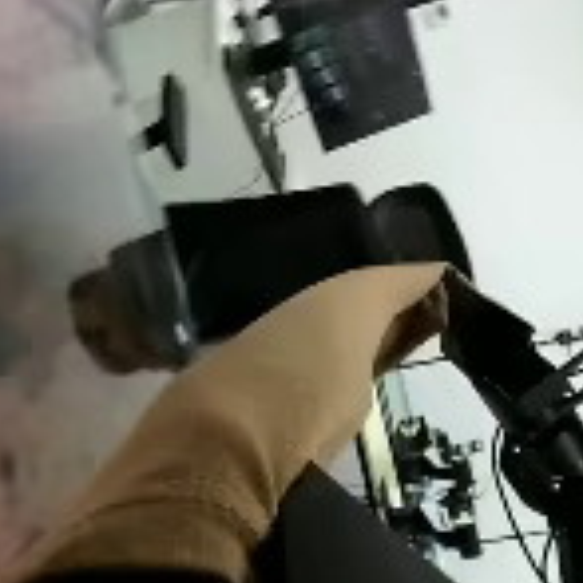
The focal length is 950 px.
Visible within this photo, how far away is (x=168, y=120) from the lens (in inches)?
83.49

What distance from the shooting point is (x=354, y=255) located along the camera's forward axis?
192.6 cm

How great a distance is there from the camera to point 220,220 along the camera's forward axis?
79.67 inches

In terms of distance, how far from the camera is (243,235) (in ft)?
6.523
